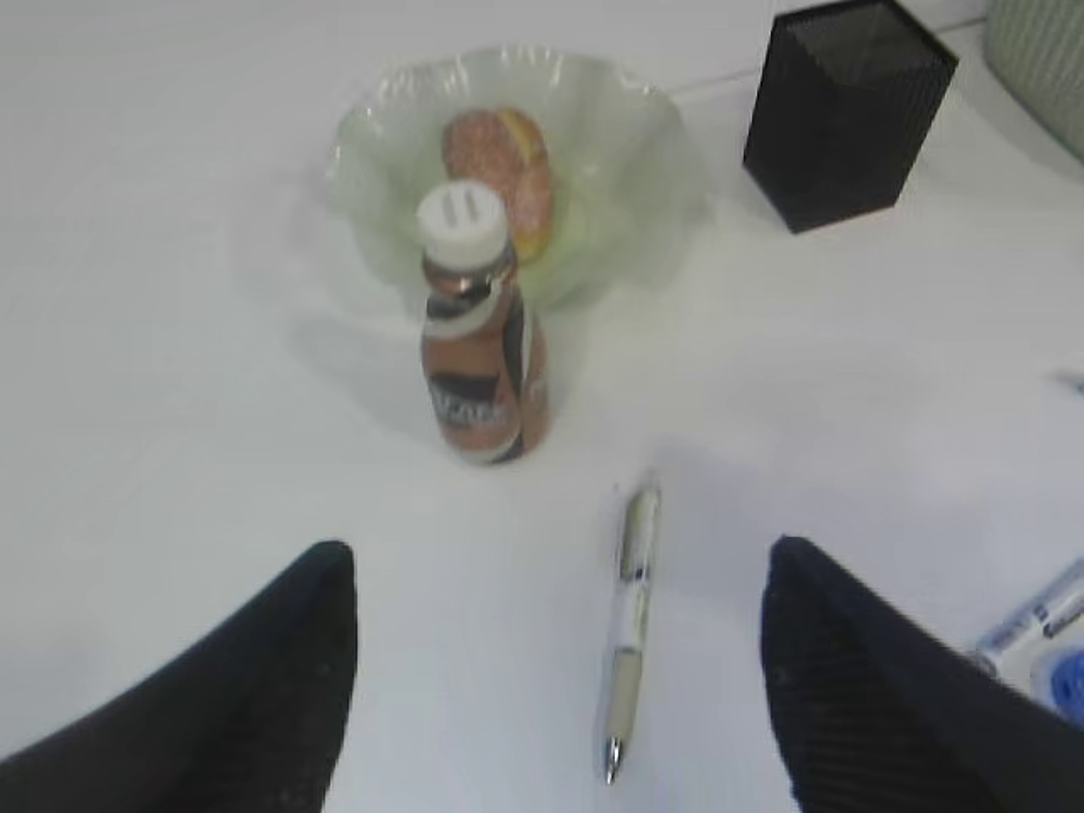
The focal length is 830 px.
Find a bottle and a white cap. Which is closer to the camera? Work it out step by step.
Bottle: pixel (483, 348), depth ≈ 34.6 cm
White cap: pixel (461, 215), depth ≈ 30.3 cm
Compare the depths: 30.3 < 34.6
Closer to the camera: white cap
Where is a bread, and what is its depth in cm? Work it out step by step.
Location: (495, 148)
Edges: (462, 113), (551, 220)
Size in the image = sqrt((551 - 462)^2 + (220 - 113)^2) = 139 px
Physical size ≈ 8.1 cm
Distance from the camera = focal length * physical size / size in the image = 830 * 8.1 / 139 = 48.4 cm
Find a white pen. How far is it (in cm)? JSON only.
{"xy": [641, 515], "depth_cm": 40.2}
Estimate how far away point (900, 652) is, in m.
0.086
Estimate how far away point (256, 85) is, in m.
0.604
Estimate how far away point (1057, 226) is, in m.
0.512
